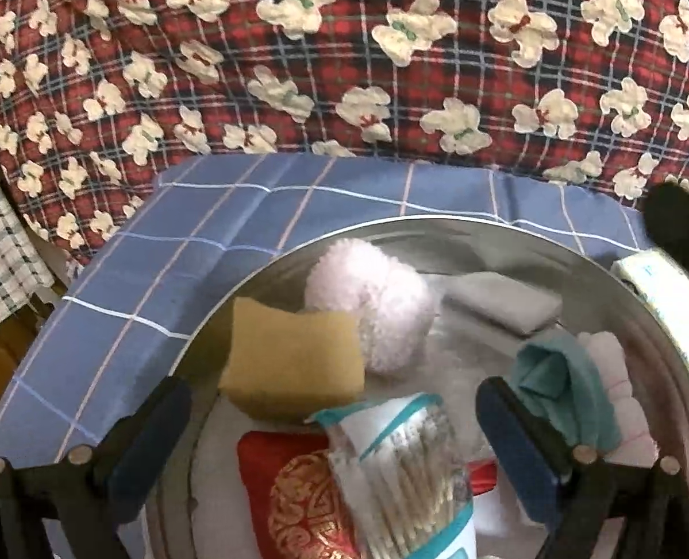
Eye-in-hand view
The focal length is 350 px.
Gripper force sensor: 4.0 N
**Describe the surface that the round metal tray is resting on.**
The tray rests on a surface covered with a blue checked cloth.

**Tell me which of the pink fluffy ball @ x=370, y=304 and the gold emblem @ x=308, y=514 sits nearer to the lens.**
The nearer one is the gold emblem.

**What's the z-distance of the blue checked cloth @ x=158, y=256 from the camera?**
Around 280 millimeters.

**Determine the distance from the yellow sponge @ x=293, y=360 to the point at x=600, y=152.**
approx 394 millimeters

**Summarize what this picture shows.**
A robot gripper is over a round metal tray holding a yellowish-brown block, a fluffy pale pink item, folded cloths, a red item with a gold design and a clear packet of cotton swabs.

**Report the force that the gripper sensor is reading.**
The gripper force sensor reads 4.0 N.

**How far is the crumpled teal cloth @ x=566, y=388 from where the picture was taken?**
Depth: 129 millimeters.

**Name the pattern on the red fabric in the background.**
Plaid with cream teddy bears

